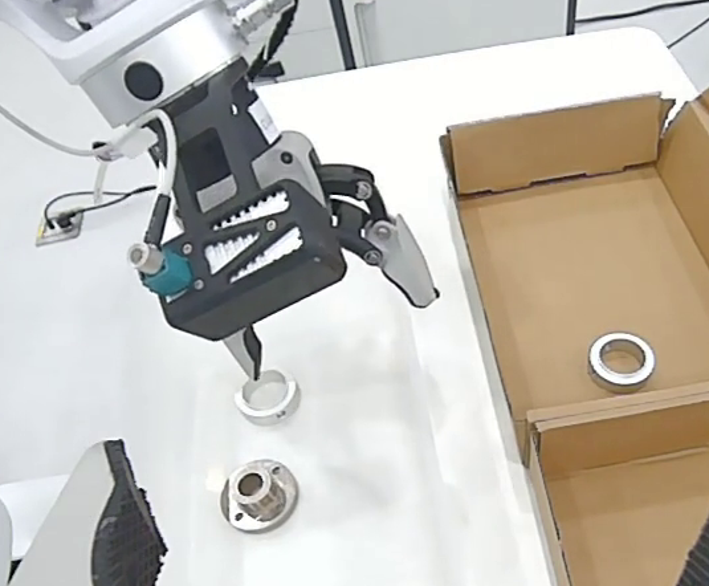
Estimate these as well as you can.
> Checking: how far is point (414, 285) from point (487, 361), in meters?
About 0.173 meters apart.
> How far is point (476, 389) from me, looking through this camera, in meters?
Point (476, 389) sits about 0.494 meters away.
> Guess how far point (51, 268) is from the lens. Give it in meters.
About 1.736 meters from the camera.
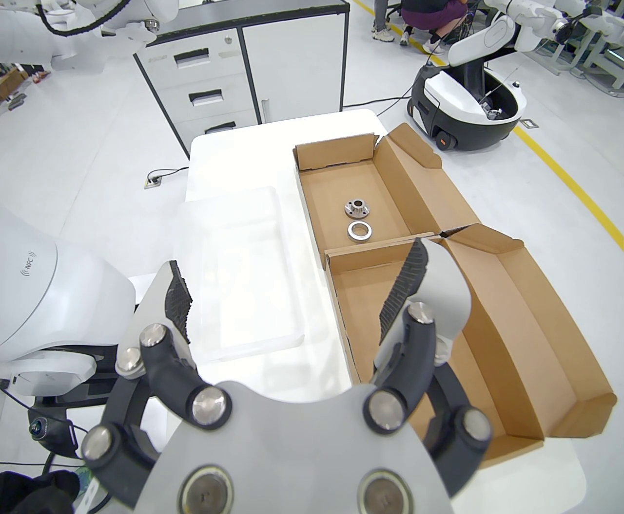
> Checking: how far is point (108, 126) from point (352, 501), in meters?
About 2.906 meters apart.
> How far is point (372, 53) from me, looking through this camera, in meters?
Point (372, 53) sits about 2.524 meters away.
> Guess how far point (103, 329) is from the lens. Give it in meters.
About 0.416 meters from the camera.
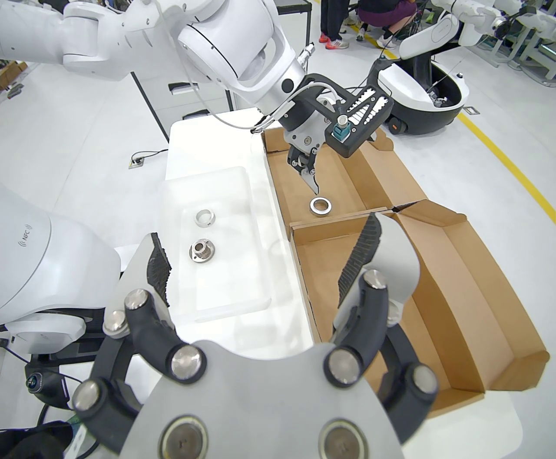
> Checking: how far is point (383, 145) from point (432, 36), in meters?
About 1.236 meters apart.
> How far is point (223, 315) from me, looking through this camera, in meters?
Point (223, 315) sits about 0.398 meters away.
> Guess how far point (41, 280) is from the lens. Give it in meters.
About 0.336 meters from the camera.
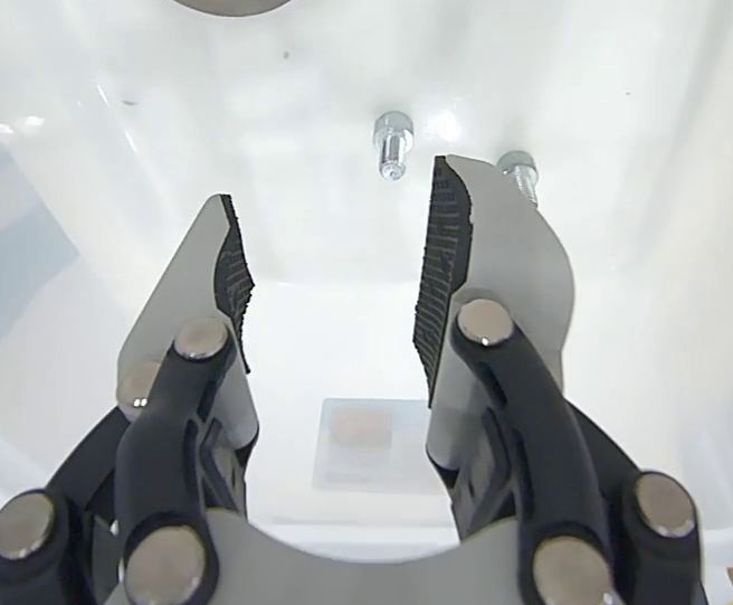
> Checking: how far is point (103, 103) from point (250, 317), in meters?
About 0.113 meters apart.
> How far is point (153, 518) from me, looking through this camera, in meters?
Point (153, 518) sits about 0.068 meters away.
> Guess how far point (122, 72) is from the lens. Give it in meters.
About 0.150 meters from the camera.
